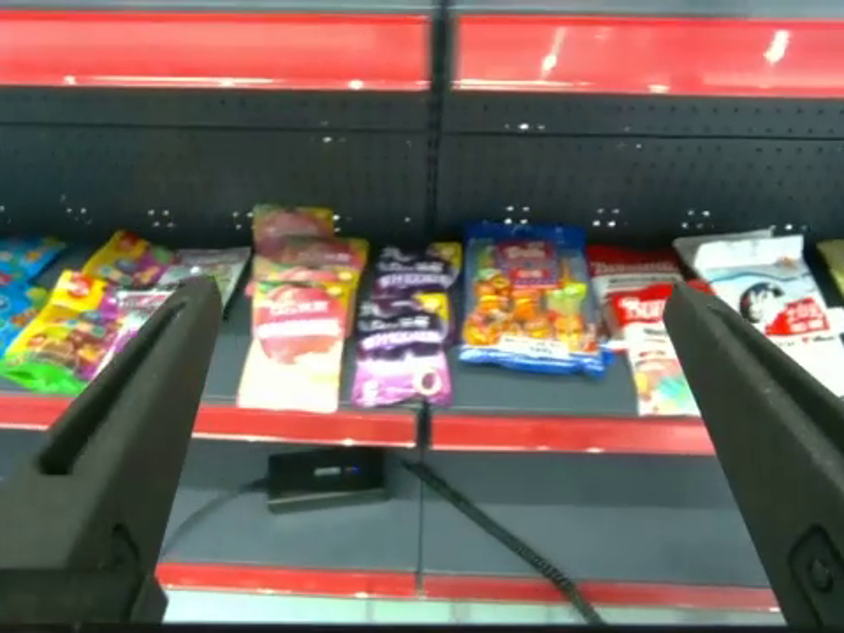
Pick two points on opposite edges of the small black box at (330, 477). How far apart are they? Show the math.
True span: about 18.9 cm
Edge pixels: (267, 484), (383, 473)
Span in the image = sqrt((383 - 267)^2 + (484 - 473)^2) = 117 px
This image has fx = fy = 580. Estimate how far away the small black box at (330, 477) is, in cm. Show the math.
Distance = focal length * true span / span in the image = 580 * 18.9 / 117 = 93.7 cm
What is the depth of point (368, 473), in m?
0.957
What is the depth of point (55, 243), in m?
0.807
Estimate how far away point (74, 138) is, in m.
0.720
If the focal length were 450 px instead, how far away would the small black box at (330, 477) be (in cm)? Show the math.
Distance = focal length * true span / span in the image = 450 * 18.9 / 117 = 72.7 cm
